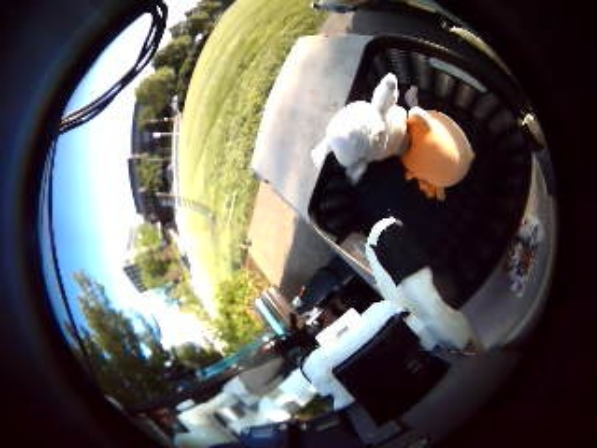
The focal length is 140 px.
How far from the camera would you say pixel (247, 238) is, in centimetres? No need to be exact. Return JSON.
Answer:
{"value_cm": 201}
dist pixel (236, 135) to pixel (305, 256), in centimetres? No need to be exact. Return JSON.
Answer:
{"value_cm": 178}
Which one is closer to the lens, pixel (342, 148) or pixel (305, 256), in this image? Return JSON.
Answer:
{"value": "pixel (342, 148)"}
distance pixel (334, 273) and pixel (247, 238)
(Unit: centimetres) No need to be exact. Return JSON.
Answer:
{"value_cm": 165}
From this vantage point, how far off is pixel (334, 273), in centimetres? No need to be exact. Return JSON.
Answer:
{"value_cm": 64}
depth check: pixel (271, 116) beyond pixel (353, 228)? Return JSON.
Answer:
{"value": true}
